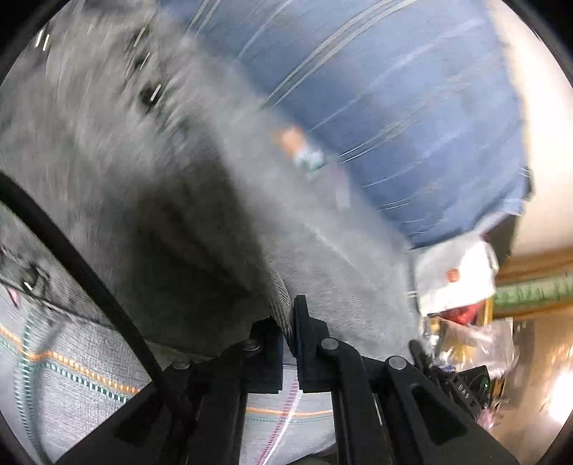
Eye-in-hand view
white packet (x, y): <458, 278>
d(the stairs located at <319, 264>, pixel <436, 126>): stairs not found
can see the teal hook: 0
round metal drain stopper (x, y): not found
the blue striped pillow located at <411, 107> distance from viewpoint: 24 cm
